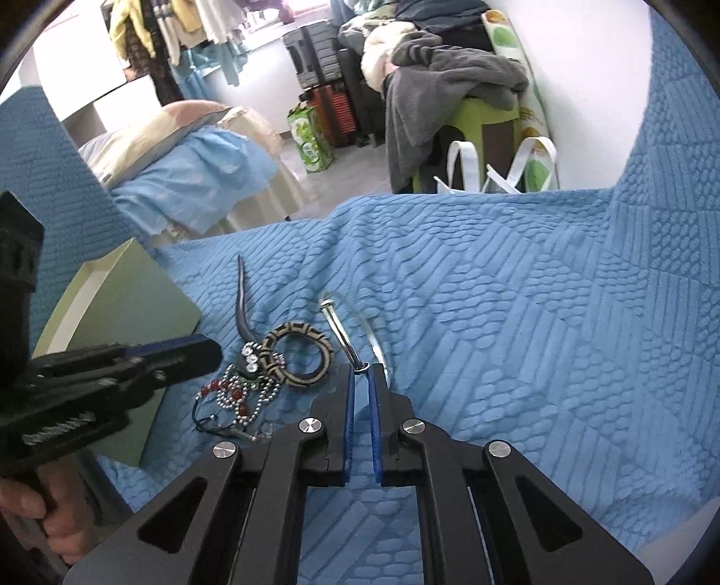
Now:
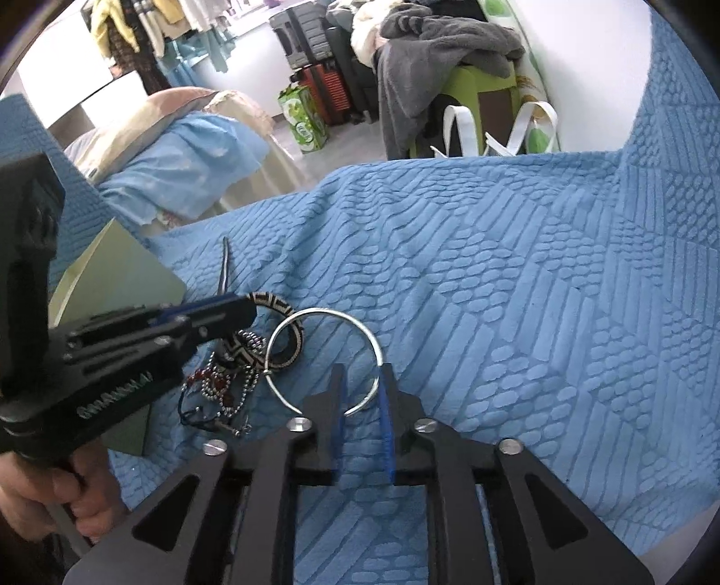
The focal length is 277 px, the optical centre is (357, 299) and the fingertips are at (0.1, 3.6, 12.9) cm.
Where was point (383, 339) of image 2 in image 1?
[393, 361]
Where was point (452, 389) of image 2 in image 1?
[449, 405]
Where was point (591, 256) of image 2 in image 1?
[577, 290]
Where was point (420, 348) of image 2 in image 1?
[422, 369]
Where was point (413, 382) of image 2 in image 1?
[416, 397]
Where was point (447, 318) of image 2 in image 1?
[445, 344]
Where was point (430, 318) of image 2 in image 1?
[431, 344]
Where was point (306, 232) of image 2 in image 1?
[323, 261]
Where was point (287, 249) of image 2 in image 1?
[306, 276]
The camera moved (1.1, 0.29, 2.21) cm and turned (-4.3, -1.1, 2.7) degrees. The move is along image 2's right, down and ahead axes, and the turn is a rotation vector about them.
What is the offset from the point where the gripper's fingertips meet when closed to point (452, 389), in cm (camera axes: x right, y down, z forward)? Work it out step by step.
In image 1: (449, 405)
Lens distortion: too large to triangulate
Estimated depth: about 13.0 cm
Right of the camera: about 4.9 cm
Down from the camera: about 4.6 cm
Offset = (right, down, depth) - fingertips = (4.9, 4.6, 13.0) - (0.1, 3.6, 12.9) = (4.8, 1.0, 0.1) cm
Would closing now pinch that exact spot? maybe
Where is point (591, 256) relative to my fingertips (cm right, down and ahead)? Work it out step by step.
In image 1: (577, 290)
Lens distortion: too large to triangulate
Estimated depth: about 14.5 cm
Right of the camera: about 17.1 cm
Down from the camera: about -3.1 cm
Offset = (right, down, depth) - fingertips = (17.1, -3.1, 14.5) - (0.1, 3.6, 12.9) = (17.0, -6.7, 1.6) cm
Would closing now pinch that exact spot? no
